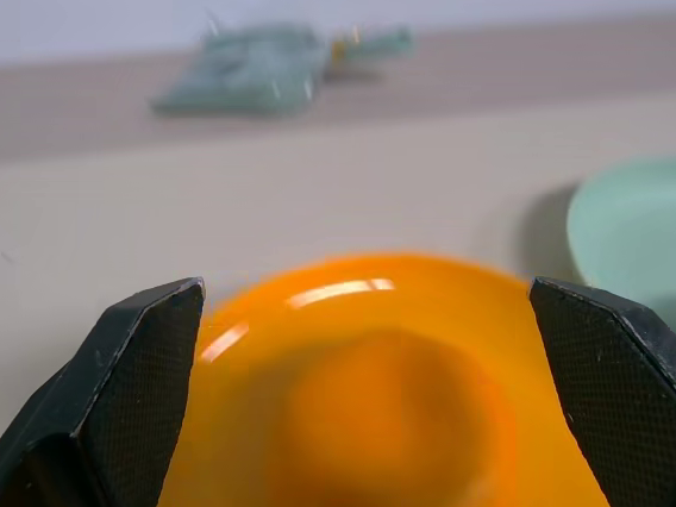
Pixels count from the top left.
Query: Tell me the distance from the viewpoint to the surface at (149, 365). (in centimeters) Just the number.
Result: 7.3
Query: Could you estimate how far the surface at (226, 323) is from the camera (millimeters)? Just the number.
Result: 188
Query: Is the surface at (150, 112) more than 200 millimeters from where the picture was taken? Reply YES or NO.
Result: YES.
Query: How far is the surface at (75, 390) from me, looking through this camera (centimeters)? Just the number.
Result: 6.0
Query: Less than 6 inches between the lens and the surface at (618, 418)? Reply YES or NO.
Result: YES.
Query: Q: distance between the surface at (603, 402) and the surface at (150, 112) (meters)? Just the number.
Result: 0.379
